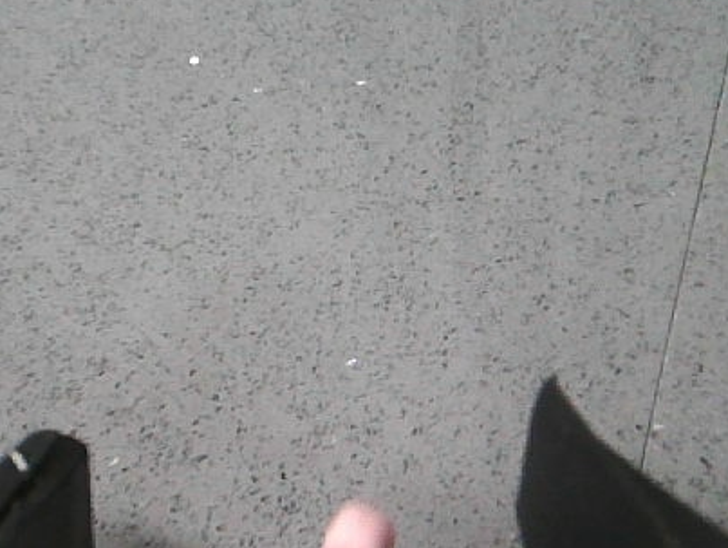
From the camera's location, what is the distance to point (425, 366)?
34.8 centimetres

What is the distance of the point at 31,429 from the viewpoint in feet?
1.209

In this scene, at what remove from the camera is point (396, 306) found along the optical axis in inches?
14.31

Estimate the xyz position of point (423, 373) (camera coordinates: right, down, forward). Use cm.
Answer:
(2.3, 3.8, 34.6)

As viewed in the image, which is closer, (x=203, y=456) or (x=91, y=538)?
(x=91, y=538)

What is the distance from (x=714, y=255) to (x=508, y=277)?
0.244 ft

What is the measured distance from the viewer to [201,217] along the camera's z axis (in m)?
0.407

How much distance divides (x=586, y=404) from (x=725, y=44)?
17.6cm

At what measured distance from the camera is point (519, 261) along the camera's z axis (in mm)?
363

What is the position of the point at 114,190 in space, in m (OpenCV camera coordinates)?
(-0.122, -0.041, 0.426)

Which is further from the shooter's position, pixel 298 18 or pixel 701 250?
pixel 298 18

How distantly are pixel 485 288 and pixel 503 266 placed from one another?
0.039 feet

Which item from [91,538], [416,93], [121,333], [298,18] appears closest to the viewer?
[91,538]

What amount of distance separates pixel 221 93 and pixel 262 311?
0.432 ft

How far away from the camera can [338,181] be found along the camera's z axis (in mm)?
401

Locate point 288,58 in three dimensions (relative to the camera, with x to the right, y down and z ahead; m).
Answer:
(-0.038, -0.109, 0.447)

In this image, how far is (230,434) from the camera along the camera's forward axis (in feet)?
1.146

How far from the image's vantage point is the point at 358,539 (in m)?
0.103

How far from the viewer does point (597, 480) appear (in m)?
0.097

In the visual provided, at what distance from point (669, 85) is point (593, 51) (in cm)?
3.8

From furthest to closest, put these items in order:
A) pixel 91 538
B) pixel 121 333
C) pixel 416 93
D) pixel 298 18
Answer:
pixel 298 18 → pixel 416 93 → pixel 121 333 → pixel 91 538

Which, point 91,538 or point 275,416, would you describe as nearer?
point 91,538

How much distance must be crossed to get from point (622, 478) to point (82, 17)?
474mm
